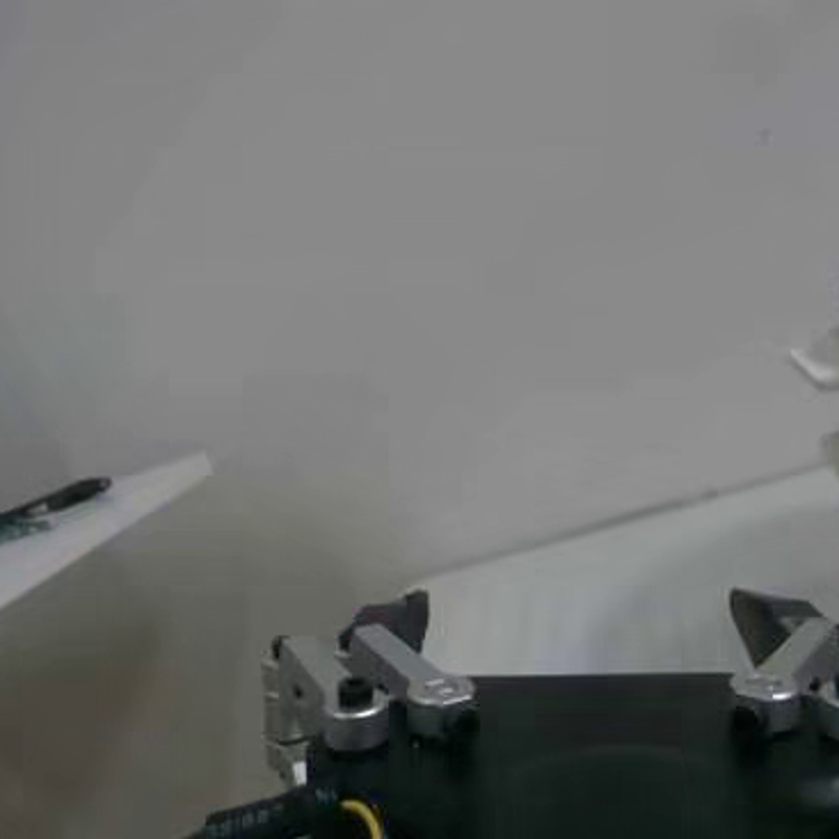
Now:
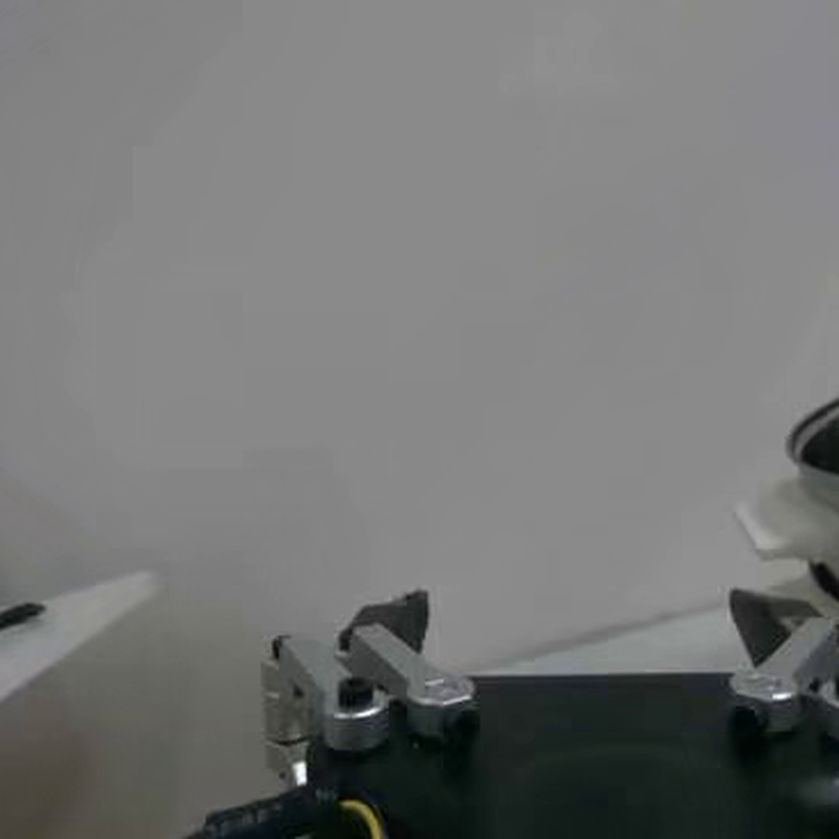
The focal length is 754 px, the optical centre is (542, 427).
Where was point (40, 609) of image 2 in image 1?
[107, 485]
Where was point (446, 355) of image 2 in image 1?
[488, 233]
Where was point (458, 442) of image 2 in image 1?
[501, 322]
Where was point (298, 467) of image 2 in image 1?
[344, 351]
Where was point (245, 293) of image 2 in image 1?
[284, 175]
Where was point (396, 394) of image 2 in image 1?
[438, 275]
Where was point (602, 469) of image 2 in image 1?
[646, 348]
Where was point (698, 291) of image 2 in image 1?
[744, 160]
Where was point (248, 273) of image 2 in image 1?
[286, 153]
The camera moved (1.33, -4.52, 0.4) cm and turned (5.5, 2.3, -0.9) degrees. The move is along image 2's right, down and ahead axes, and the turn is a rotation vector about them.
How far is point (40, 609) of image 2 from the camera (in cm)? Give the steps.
In image 1: (107, 485)
Lens distortion: small
Corrected for the turn = (107, 485) rotated by (-5.5, -2.3, 0.9) degrees = (59, 554)
Disparity in y = 554 − 609 = -55 px
Pixels from centre = 554 − 427 = 127 px
Depth = (focal length × move down − pixels from centre × move ahead) ÷ disparity = (754 × (-4.52) − 127 × 0.4) ÷ (-55) = (-3408.08 − 50.8) ÷ (-55) = -3458.88 ÷ (-55) = 62.9 cm
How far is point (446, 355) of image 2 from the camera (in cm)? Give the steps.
In image 1: (488, 233)
Lens distortion: small
Corrected for the turn = (488, 233) rotated by (-5.5, -2.3, 0.9) degrees = (461, 307)
Disparity in y = 307 − 355 = -48 px
Pixels from centre = 307 − 427 = -120 px
Depth = (focal length × move down − pixels from centre × move ahead) ÷ disparity = (754 × (-4.52) − (-120) × 0.4) ÷ (-48) = (-3408.08 − (-48)) ÷ (-48) = -3360.08 ÷ (-48) = 70.0 cm
